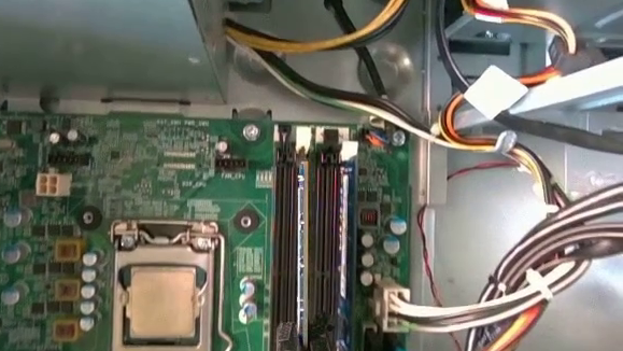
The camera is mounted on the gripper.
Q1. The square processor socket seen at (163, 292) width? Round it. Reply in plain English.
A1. Looks like 3 centimeters.

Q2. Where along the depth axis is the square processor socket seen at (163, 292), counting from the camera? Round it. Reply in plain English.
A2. 20 centimeters from the camera.

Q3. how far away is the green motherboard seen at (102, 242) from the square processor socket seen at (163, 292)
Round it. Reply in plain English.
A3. Around 4 centimeters, point to point.

